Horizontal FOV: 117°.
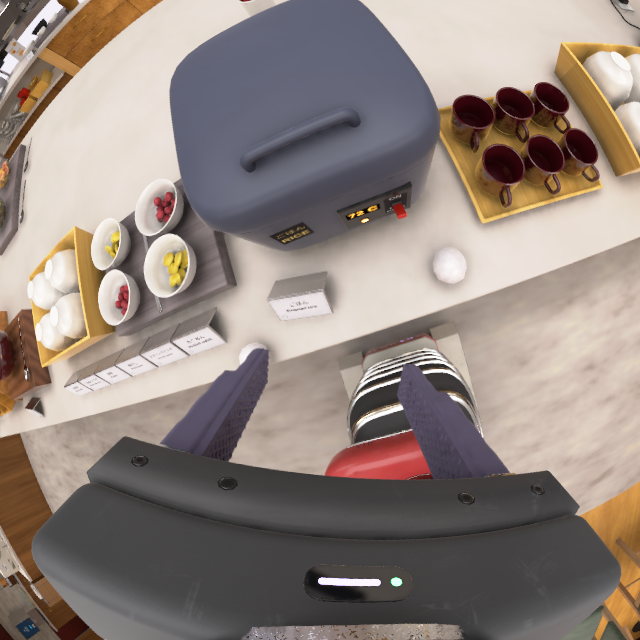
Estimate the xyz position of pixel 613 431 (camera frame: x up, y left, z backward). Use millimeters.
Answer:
(-590, -1552, -1056)

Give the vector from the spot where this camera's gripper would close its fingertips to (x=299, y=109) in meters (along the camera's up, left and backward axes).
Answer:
(0.264, 0.032, -0.080)

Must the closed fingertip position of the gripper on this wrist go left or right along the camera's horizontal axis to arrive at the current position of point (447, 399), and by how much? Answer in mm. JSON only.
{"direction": "right", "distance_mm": 56}

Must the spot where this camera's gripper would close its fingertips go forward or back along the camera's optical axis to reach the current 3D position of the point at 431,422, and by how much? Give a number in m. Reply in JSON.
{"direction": "back", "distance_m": 0.069}

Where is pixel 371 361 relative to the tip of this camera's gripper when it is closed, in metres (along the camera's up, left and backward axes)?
(-0.121, -0.185, -0.958)

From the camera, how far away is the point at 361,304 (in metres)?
0.535

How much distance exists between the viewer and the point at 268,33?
0.292 meters

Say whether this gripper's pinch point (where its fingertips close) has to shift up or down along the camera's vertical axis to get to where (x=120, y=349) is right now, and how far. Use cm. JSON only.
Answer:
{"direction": "down", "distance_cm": 4.0}

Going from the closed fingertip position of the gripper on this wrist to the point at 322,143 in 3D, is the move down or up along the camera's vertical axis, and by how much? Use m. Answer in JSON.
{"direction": "up", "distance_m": 0.217}

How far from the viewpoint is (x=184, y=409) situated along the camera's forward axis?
5.428 ft

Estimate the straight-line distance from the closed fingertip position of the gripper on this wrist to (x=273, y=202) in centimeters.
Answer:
20.7

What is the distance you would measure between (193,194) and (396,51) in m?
0.300

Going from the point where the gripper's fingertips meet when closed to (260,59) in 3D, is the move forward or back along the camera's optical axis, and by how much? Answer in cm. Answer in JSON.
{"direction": "forward", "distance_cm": 9.0}

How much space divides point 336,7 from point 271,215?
1.045 ft

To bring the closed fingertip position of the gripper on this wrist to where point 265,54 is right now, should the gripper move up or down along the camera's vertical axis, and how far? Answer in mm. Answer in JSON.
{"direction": "up", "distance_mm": 374}

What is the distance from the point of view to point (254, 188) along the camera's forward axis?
310 millimetres

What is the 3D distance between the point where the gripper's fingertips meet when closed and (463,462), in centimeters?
11.7

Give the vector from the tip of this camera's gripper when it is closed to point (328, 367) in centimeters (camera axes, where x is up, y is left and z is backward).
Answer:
(-18.3, -2.9, -122.5)

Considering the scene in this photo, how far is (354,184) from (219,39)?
1.073ft

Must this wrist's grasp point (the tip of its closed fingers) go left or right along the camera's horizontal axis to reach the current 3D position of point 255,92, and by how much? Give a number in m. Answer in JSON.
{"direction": "left", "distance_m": 0.086}
